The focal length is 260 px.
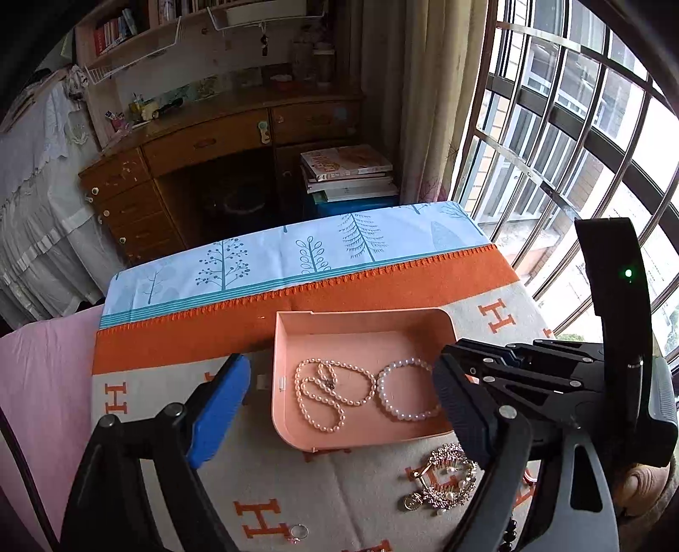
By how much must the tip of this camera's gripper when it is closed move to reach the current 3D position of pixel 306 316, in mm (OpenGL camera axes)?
(-30, 7, -122)

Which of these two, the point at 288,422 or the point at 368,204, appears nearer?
the point at 288,422

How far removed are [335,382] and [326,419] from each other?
40 mm

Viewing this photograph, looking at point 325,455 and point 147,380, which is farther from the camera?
point 147,380

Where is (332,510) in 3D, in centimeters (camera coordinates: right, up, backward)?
(-0.5, -20.7, -17.7)

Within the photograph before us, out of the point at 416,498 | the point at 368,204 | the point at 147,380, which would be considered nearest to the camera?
the point at 416,498

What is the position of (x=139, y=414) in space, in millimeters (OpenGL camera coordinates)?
(-236, -151, -216)

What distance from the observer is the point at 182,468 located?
49 millimetres

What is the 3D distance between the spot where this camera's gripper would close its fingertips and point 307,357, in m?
0.15

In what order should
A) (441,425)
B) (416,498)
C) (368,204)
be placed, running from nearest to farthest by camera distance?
(416,498) < (441,425) < (368,204)

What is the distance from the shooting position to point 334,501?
0.18 meters

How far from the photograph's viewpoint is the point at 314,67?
31.81 inches

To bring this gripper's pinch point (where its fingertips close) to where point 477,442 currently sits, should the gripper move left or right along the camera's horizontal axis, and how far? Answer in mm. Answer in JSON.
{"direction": "right", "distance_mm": 44}

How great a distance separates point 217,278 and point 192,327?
0.256 ft

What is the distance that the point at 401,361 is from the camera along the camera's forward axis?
0.26 meters

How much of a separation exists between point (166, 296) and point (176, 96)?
125.5 cm

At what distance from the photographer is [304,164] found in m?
0.73

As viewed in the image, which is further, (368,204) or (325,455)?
(368,204)

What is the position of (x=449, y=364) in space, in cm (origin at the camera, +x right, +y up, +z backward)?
(4.7, -3.2, -9.9)

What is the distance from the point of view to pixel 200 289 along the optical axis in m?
0.32

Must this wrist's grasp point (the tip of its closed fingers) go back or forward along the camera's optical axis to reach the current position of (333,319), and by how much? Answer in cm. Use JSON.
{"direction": "forward", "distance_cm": 12.9}

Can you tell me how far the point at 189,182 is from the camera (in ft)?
3.35

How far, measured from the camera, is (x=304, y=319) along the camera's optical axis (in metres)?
0.26

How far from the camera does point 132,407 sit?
0.22 metres

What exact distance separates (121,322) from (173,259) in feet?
0.44

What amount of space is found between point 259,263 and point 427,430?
0.29 m

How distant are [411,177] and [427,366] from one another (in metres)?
0.55
